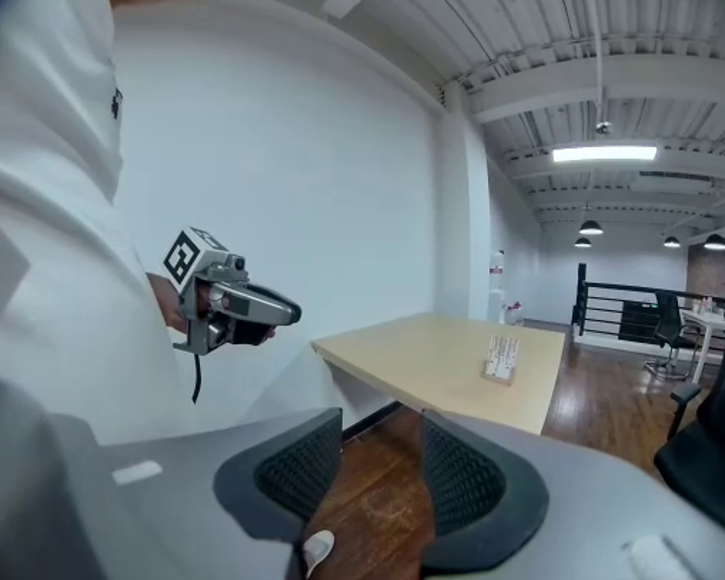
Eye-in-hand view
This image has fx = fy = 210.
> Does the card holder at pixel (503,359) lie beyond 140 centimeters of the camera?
no
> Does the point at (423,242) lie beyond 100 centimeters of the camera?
yes
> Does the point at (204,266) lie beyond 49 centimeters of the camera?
no
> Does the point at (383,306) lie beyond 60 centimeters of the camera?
yes
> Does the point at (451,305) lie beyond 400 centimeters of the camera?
no
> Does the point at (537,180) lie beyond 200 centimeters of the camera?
yes
